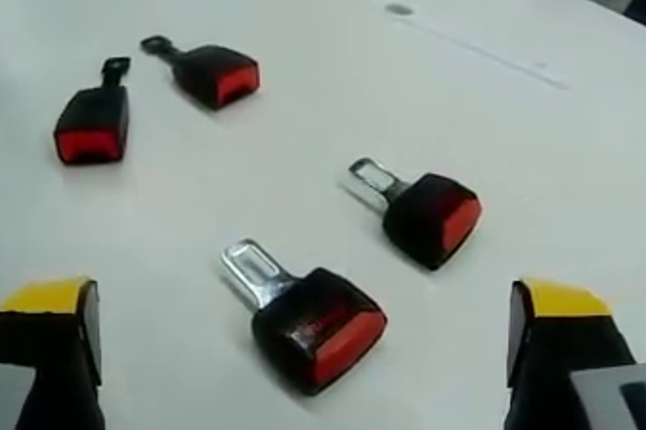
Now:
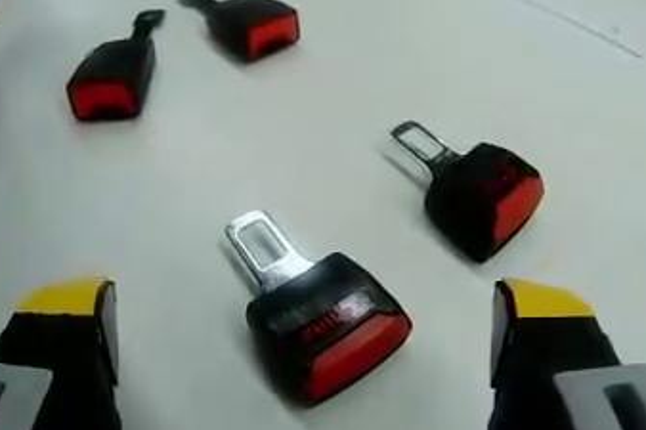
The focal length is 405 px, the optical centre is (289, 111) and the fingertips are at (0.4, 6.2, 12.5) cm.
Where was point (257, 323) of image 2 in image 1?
[262, 329]
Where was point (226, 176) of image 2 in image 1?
[208, 211]
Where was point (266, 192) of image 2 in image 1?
[246, 223]
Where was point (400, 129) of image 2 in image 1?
[356, 165]
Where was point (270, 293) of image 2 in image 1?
[270, 303]
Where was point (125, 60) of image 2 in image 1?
[102, 108]
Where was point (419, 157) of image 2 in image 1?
[374, 188]
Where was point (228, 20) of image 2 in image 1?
[194, 69]
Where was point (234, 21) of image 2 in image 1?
[200, 71]
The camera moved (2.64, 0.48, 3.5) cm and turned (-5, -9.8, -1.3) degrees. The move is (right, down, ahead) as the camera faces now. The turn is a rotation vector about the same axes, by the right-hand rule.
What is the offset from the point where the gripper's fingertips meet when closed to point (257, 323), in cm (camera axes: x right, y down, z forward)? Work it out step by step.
Match in image 1: (262, 329)
Lens distortion: large, but it mostly cancels out here
With the camera's turn undone = (262, 329) rotated by (5, 9.8, 1.3) degrees = (327, 286)
Shift in x = 327 - 257 = 70 px
Pixels from centre = 327 - 289 = 38 px
Depth = (focal length · move right - pixels from centre · move ahead) / shift = (405 · 2.64 - 38 · 3.5) / 70 = (1069.2 - 133) / 70 = 936.2 / 70 = 13.4 cm
Right of the camera ≈ -1.2 cm
Down from the camera ≈ 7.8 cm
Offset = (right, down, depth) - fingertips = (-1.2, 7.8, 13.4) - (0.4, 6.2, 12.5) = (-1.6, 1.6, 0.9) cm
Is that point where the fingertips would close? maybe
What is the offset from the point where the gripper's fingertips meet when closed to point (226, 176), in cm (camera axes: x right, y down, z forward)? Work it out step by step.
Match in image 1: (208, 211)
Lens distortion: small
With the camera's turn undone = (208, 211) rotated by (5, 9.8, 1.3) degrees = (277, 172)
Shift in x = 277 - 226 = 51 px
Pixels from centre = 277 - 289 = -12 px
Depth = (focal length · move right - pixels from centre · move ahead) / shift = (405 · 2.64 - (-12) · 3.5) / 51 = (1069.2 - (-42)) / 51 = 1111.2 / 51 = 21.8 cm
Right of the camera = (x - centre x) · depth / focal length = (226 - 289) · 21.8 / 405 = -3.4 cm
Down from the camera = (y - centre y) · depth / focal length = (176 - 111) · 21.8 / 405 = 3.5 cm
Offset = (right, down, depth) - fingertips = (-3.4, 3.5, 21.8) - (0.4, 6.2, 12.5) = (-3.8, -2.7, 9.3) cm
Is that point where the fingertips would close? no
